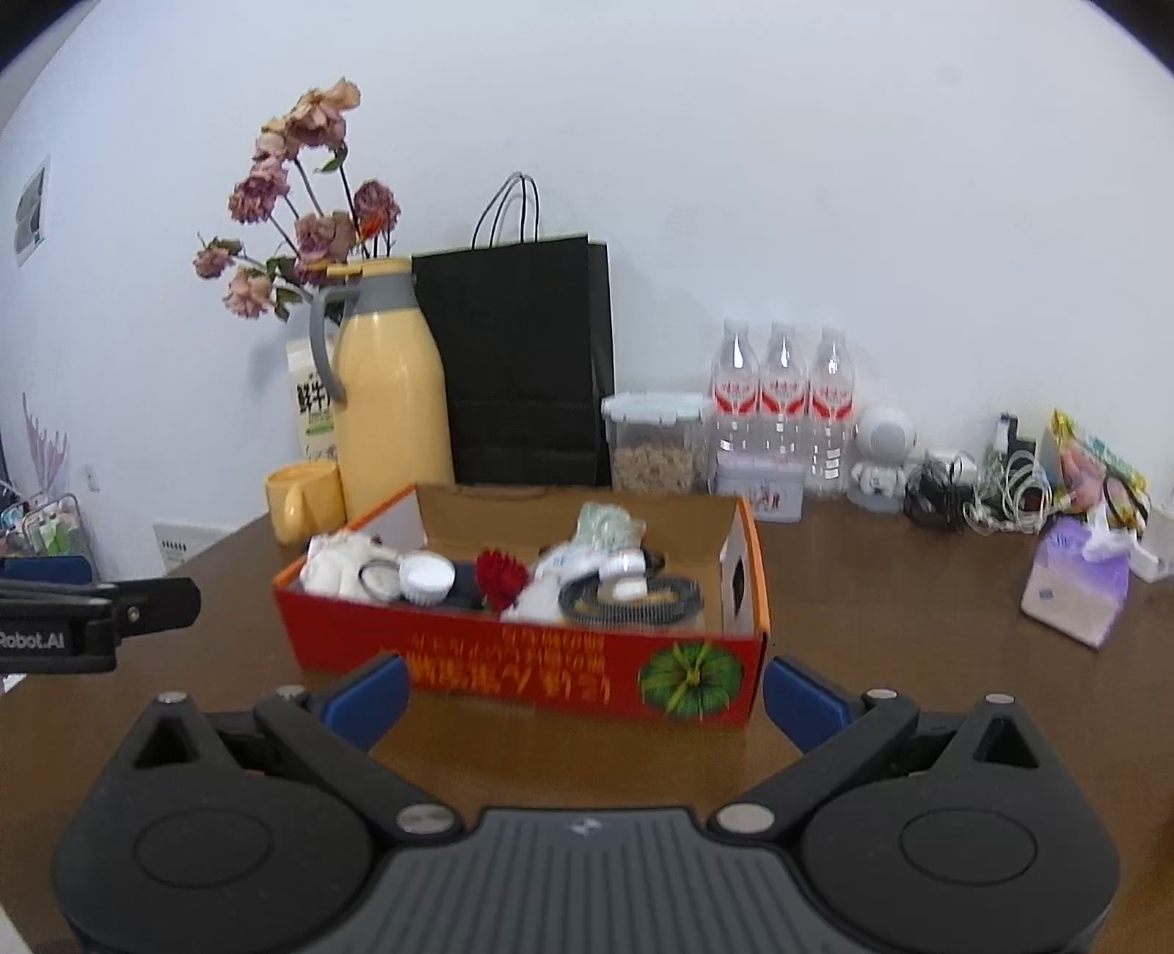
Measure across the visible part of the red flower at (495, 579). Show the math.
Real span ≈ 4.0 cm
Endpoints: (482, 598), (512, 556)
Apparent span = √((512 − 482)² + (598 − 556)²) = 52 px
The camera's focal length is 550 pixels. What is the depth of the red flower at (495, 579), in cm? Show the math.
Depth = focal length × real span / apparent span = 550 × 4.0 / 52 = 42.3 cm
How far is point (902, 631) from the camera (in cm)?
39.0
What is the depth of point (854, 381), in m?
0.66
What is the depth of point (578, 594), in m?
0.34
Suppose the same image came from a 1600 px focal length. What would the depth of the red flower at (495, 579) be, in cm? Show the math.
Depth = focal length × real span / apparent span = 1600 × 4.0 / 52 = 123.1 cm
